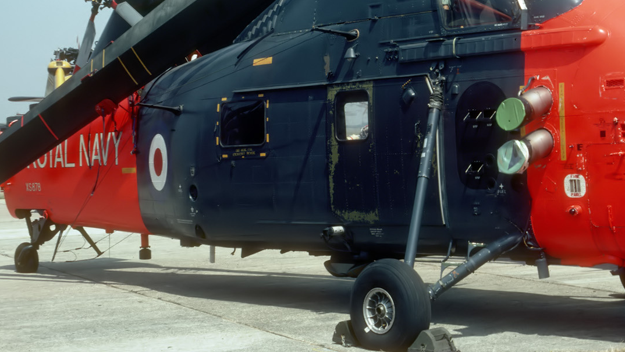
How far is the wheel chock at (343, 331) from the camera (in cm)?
788.3
